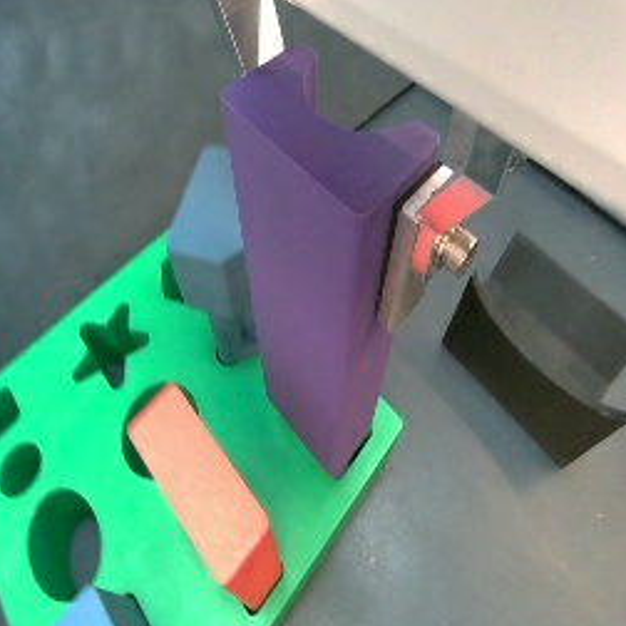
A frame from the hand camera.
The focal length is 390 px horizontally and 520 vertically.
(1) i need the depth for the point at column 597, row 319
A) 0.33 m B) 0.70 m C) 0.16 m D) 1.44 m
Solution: A)
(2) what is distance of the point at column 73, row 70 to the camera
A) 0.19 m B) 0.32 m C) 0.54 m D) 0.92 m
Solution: B)
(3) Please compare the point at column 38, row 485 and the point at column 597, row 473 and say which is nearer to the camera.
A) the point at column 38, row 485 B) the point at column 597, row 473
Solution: A)
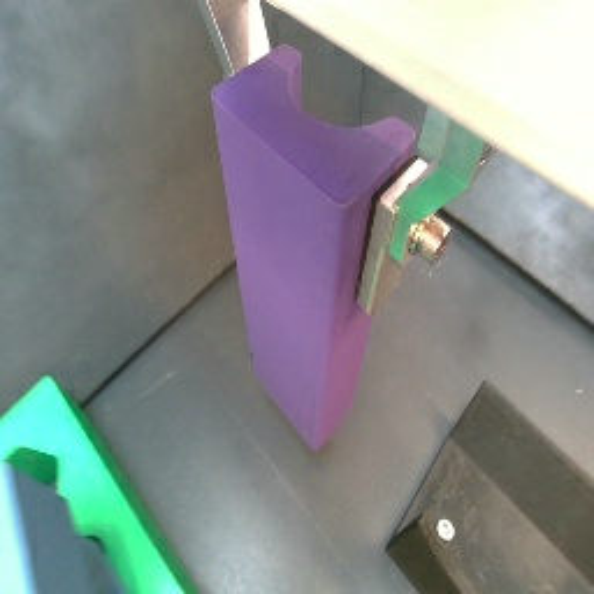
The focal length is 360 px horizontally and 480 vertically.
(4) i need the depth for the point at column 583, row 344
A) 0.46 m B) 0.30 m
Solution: B)
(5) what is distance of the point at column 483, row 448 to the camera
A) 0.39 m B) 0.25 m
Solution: B)
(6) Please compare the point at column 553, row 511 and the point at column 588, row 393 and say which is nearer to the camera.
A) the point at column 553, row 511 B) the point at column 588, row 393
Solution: A)
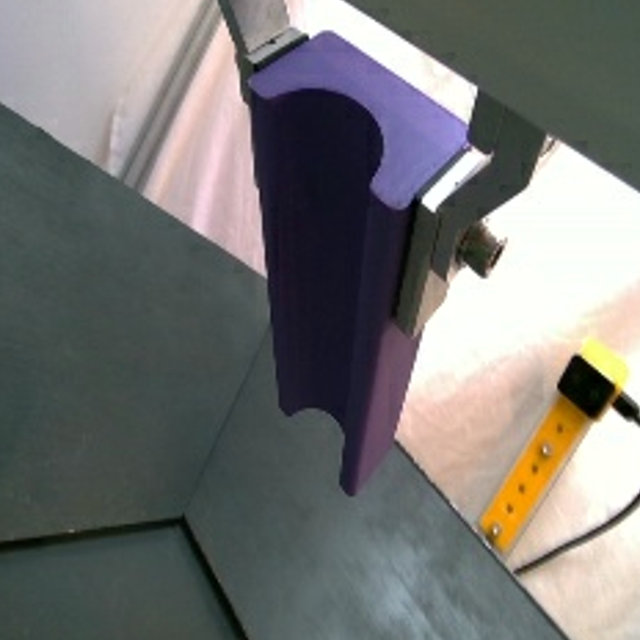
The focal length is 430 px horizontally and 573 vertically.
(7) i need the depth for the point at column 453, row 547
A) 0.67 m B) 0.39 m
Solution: B)
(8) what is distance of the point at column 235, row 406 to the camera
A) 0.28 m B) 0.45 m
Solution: B)
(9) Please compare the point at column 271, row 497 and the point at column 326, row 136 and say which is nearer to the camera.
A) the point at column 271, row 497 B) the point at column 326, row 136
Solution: B)
